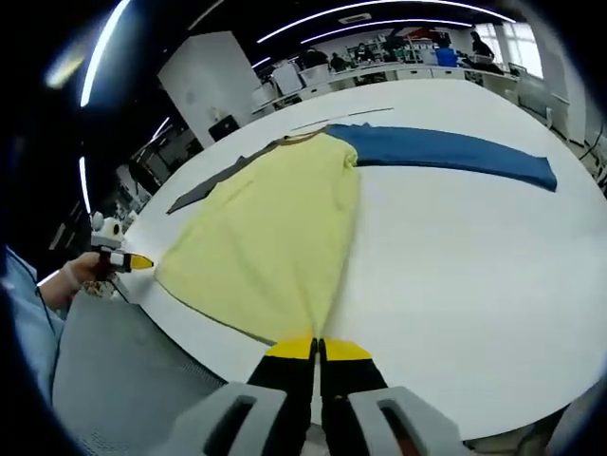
(1) How far away from the viewer does the spot at pixel [391, 233] sit?
Solution: The spot at pixel [391, 233] appears at a camera distance of 163mm.
(2) What's the camera depth reading for the spot at pixel [241, 124]?
Solution: The spot at pixel [241, 124] has a depth from the camera of 2188mm.
(3) How far from the camera would you say the spot at pixel [349, 311] is?
Solution: The depth of the spot at pixel [349, 311] is 134mm.
(4) Give an estimate of the distance between the spot at pixel [391, 233] and the spot at pixel [158, 161].
Solution: Between the spot at pixel [391, 233] and the spot at pixel [158, 161], the distance is 6003mm.
(5) What's the depth of the spot at pixel [171, 250] in this frame?
Solution: Measured from the camera, the spot at pixel [171, 250] is 323mm away.
(6) Depth reading at the spot at pixel [412, 326]?
Solution: The depth of the spot at pixel [412, 326] is 110mm.
(7) The spot at pixel [194, 327] and the spot at pixel [158, 161]: how much farther off is the second one?
Solution: The spot at pixel [158, 161] sits deeper in the scene than the spot at pixel [194, 327], by 3672mm.
